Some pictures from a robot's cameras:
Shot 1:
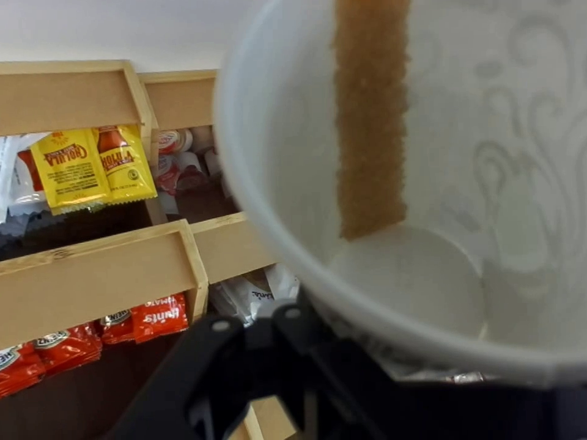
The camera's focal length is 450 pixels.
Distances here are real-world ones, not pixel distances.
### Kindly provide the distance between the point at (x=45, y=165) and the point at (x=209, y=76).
about 15.3 cm

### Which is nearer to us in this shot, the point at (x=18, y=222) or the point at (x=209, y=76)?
the point at (x=18, y=222)

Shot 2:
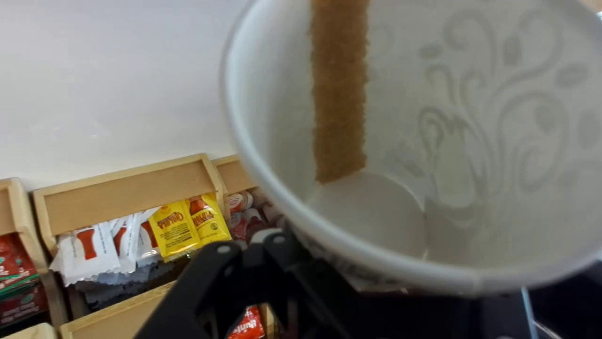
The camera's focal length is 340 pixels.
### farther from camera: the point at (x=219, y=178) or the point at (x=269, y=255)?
the point at (x=219, y=178)

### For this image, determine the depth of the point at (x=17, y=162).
about 29.8 cm

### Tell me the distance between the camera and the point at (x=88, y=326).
about 27.7 cm

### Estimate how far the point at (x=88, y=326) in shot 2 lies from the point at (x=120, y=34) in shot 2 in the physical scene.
about 22.8 cm

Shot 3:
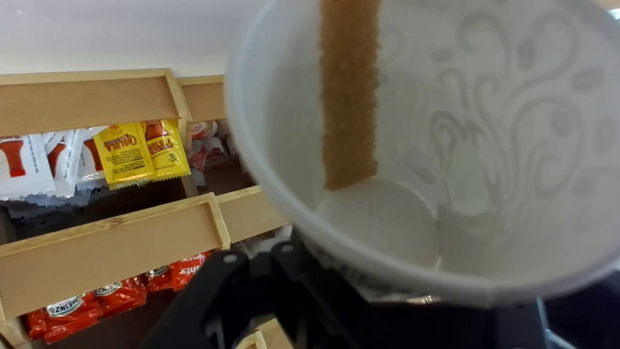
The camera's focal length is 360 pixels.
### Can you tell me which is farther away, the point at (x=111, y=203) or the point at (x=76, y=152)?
the point at (x=111, y=203)

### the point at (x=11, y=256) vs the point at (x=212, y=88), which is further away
the point at (x=212, y=88)

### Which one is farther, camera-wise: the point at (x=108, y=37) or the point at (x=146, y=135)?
the point at (x=146, y=135)

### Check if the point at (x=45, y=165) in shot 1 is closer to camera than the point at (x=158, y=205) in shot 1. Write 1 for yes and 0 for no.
1

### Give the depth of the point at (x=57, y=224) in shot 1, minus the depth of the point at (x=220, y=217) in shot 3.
6.0 cm

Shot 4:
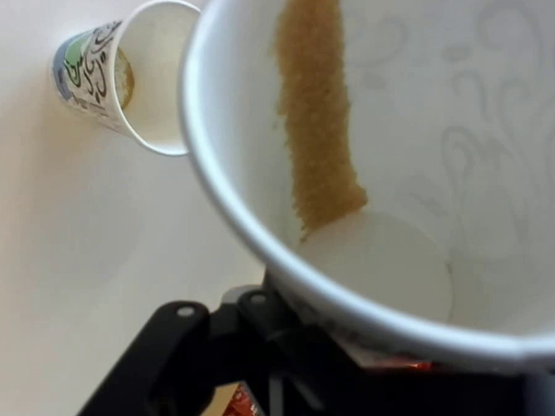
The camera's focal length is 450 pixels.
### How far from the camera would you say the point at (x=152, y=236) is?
about 41.8 cm

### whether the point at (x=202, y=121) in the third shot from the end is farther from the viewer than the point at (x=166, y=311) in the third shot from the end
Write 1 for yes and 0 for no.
1

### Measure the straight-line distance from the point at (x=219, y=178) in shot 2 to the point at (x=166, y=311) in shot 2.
about 32.5 cm

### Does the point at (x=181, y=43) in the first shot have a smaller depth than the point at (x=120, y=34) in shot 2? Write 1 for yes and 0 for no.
0

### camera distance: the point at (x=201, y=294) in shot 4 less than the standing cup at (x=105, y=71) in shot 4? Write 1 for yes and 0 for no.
0

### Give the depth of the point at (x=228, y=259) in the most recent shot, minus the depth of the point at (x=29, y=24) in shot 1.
20.0 cm

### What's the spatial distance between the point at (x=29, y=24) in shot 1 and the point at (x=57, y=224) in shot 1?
about 16.1 cm

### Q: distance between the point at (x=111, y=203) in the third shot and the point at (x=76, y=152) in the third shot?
about 10.3 cm

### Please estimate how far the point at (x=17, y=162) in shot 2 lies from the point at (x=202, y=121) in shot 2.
about 16.2 cm

